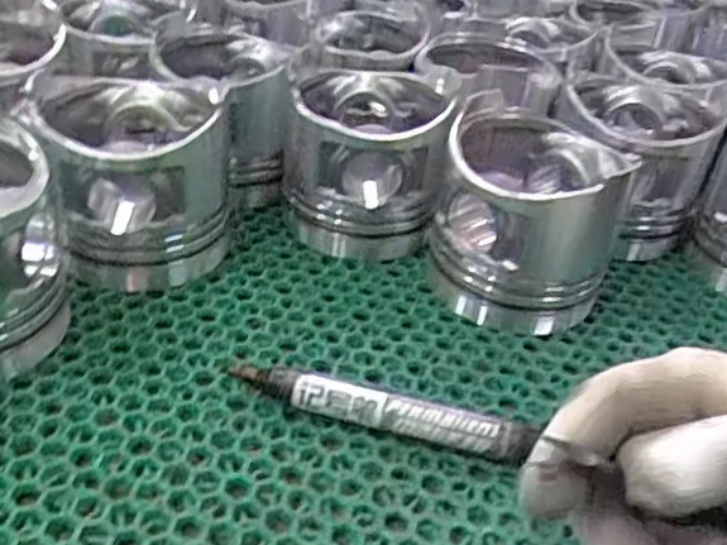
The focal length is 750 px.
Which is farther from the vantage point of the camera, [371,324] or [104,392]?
[371,324]

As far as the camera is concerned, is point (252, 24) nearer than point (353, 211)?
No

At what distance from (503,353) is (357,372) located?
0.239ft

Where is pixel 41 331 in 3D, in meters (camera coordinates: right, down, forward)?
(-0.144, 0.026, 0.334)

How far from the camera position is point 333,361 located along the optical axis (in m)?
0.340

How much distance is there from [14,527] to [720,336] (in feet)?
1.093

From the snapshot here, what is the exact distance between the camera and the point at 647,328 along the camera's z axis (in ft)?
1.264

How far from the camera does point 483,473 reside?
0.982ft

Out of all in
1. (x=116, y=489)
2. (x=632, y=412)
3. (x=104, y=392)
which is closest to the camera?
(x=632, y=412)

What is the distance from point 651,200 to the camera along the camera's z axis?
1.334ft

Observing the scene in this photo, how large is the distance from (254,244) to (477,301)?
0.126 meters

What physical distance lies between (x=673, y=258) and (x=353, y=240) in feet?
0.604

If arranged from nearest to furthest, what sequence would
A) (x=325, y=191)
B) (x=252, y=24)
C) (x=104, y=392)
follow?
(x=104, y=392), (x=325, y=191), (x=252, y=24)

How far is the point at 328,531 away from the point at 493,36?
0.340 metres

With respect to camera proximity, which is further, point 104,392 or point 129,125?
point 129,125

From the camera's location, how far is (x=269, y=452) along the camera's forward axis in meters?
0.294

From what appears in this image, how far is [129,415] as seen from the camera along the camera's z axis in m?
0.302

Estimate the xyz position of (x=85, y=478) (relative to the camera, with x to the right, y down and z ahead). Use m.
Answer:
(-0.103, 0.076, 0.277)

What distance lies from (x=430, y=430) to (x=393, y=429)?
15mm

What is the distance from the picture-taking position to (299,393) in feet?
0.997

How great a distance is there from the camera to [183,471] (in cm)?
28.4

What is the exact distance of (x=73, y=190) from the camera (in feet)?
1.106

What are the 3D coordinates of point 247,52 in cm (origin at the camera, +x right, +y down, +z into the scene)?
(-7.0, -13.2, 45.1)
